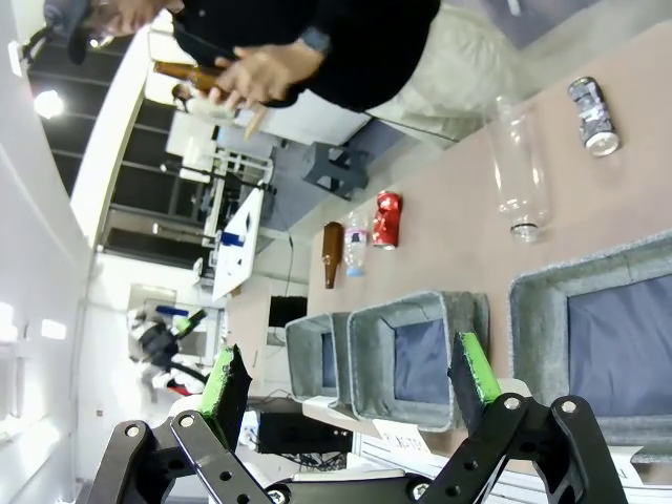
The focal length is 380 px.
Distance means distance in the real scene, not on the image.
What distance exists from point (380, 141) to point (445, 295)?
2429mm

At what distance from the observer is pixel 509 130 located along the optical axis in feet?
1.968

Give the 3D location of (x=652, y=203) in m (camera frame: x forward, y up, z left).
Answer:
(0.361, 0.072, -0.395)

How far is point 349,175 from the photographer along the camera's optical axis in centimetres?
281.1

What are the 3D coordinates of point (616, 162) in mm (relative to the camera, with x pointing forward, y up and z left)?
(412, 133, -380)

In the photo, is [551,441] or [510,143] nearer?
[551,441]

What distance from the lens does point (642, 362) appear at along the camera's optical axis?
0.341 meters

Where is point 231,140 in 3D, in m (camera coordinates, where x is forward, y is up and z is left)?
(4.886, 1.620, 1.406)

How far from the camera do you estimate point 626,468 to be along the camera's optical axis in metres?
0.272

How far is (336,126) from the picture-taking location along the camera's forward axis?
9.209 feet

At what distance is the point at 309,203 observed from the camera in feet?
11.609

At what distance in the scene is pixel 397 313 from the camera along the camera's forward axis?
749 millimetres

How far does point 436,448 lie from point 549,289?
0.359 metres

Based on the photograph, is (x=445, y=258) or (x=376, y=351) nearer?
(x=445, y=258)

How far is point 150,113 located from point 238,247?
512.0 centimetres

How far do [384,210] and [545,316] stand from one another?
0.475 metres

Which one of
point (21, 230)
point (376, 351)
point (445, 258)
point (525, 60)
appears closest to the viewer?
point (445, 258)

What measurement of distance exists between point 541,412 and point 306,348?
1.030m

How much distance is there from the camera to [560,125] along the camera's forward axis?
1.650 feet

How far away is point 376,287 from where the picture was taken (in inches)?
35.82

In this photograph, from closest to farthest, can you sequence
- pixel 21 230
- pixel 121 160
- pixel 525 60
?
1. pixel 525 60
2. pixel 21 230
3. pixel 121 160

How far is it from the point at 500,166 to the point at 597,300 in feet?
0.978

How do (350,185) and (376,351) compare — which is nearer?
(376,351)
